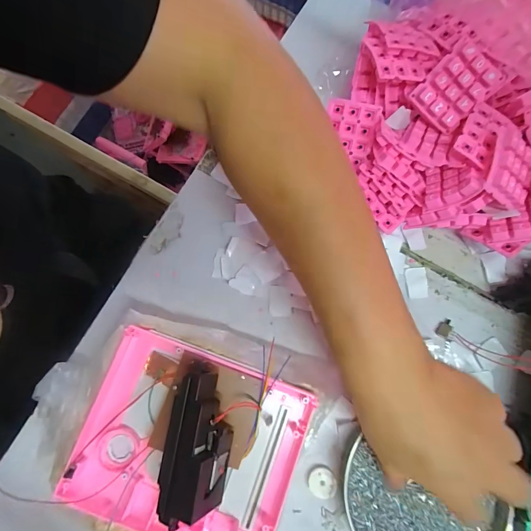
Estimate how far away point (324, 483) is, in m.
0.27
